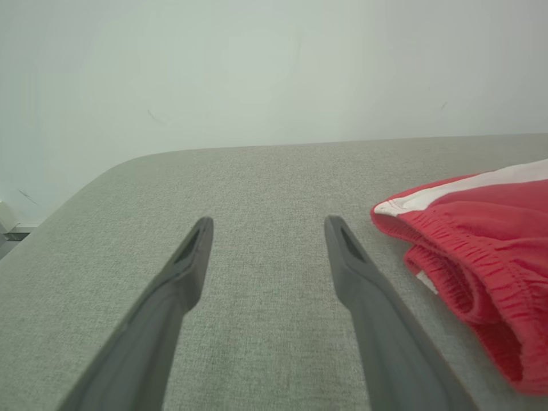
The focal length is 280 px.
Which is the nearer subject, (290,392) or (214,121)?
(290,392)

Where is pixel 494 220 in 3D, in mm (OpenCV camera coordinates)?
(138, 9, 173)

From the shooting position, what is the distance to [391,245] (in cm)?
21.7

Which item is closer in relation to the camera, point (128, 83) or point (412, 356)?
point (412, 356)

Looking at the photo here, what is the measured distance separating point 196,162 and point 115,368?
0.373 meters

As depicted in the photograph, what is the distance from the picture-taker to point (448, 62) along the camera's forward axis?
0.512 metres

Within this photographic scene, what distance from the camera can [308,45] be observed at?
0.514 m

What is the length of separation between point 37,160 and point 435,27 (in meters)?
0.934

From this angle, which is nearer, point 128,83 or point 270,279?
point 270,279

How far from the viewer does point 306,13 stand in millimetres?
489

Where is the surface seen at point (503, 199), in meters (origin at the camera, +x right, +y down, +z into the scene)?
(0.157, -0.004, 0.190)

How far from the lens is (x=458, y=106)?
0.549 metres

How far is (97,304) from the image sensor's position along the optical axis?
20.8 centimetres

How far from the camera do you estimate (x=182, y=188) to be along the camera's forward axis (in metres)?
0.338

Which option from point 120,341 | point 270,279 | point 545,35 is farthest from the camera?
point 545,35

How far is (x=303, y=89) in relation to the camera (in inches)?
21.89

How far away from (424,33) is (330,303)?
1.725ft

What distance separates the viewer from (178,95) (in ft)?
1.887

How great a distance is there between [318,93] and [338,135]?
0.096m

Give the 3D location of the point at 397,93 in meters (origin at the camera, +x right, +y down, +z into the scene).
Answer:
(0.239, -0.216, 0.548)

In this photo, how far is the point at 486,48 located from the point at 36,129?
3.165ft

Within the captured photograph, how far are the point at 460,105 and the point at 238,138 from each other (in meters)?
0.449

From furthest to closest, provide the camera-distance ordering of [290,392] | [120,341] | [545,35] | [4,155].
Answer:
[4,155], [545,35], [290,392], [120,341]
